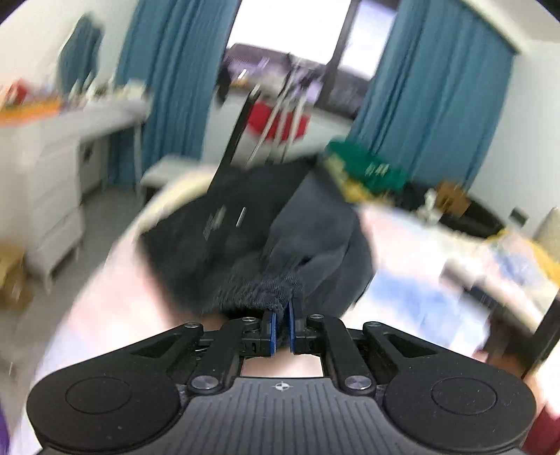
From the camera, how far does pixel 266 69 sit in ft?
5.729

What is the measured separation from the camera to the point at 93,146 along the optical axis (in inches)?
60.04

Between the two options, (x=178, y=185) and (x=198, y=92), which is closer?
(x=178, y=185)

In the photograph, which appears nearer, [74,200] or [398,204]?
[74,200]

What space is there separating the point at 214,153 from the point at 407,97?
1.567 meters

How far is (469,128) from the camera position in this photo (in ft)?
5.531

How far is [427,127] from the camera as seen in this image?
172.1cm

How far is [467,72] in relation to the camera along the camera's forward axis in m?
1.416

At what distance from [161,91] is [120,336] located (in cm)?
192.3

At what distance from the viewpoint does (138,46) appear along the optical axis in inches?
53.67

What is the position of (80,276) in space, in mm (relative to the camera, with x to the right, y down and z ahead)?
(-1059, 170, 1073)

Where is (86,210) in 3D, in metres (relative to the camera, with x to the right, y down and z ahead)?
(-1.421, -0.243, 1.504)

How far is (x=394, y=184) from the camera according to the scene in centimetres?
153.1

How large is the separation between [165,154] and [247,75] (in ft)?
2.976

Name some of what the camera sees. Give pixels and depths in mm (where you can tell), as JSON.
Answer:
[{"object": "bed", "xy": [413, 242], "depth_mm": 760}, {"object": "dark grey garment", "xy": [277, 242]}]

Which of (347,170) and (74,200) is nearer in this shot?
(74,200)

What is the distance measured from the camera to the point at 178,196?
23.91 inches

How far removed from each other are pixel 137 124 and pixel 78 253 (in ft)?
3.374
